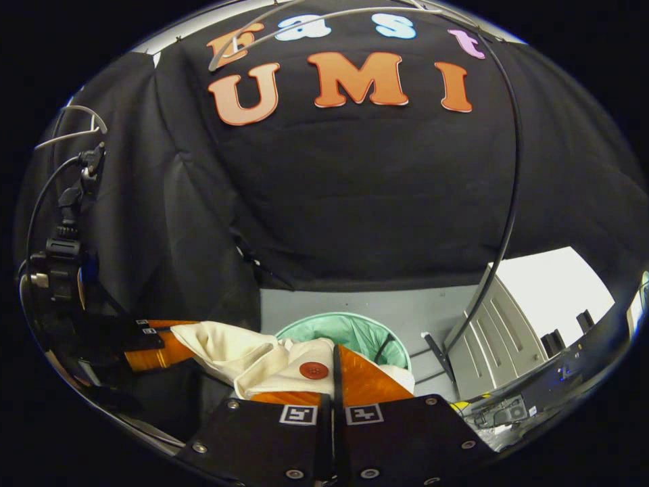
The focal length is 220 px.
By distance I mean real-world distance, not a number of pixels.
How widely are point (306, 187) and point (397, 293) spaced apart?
0.786m

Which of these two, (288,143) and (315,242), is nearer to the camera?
(288,143)

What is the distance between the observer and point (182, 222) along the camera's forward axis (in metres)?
0.847

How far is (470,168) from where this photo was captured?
2.581 feet

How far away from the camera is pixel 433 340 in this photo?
823 millimetres

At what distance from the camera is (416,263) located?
1.086 m

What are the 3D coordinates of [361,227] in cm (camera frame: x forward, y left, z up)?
(101.1, -17.4, 8.6)

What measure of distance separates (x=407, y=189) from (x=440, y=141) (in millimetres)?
304

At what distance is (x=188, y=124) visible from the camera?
694mm

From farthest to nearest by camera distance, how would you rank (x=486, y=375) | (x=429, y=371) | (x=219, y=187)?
(x=219, y=187)
(x=429, y=371)
(x=486, y=375)

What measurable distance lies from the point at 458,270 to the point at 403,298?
392mm

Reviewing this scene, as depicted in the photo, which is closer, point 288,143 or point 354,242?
point 288,143

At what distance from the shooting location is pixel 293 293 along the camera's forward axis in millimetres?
1219

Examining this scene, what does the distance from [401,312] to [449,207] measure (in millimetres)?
640

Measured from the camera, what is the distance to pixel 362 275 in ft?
3.830

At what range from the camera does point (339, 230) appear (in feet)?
3.385

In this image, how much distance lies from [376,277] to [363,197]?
1.693 ft

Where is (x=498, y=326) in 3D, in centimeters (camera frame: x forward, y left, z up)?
(42.6, -49.8, -26.5)

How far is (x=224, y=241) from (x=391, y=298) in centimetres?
94.7

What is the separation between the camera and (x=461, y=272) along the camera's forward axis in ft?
3.576

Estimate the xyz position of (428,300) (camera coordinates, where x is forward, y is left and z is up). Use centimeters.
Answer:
(102.6, -55.9, -34.5)

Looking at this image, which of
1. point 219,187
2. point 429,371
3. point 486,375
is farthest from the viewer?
point 219,187
